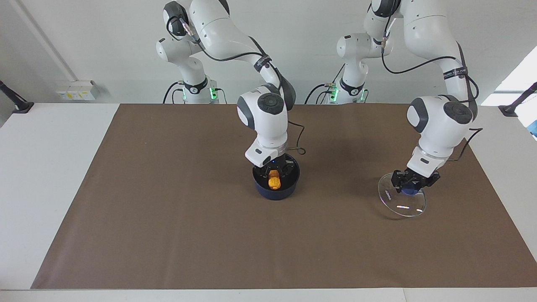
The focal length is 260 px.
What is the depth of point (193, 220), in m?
0.897
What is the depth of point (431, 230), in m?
0.889
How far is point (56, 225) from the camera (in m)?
0.877
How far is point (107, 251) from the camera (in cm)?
82.9
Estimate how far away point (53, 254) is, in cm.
82.2
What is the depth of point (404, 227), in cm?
89.1
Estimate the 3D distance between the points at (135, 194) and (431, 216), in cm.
107.8
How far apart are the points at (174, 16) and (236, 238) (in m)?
0.726
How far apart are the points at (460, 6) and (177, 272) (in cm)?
200.4
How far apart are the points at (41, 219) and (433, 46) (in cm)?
136.7
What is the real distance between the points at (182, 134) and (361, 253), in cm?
84.4
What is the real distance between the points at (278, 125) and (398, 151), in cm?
66.9
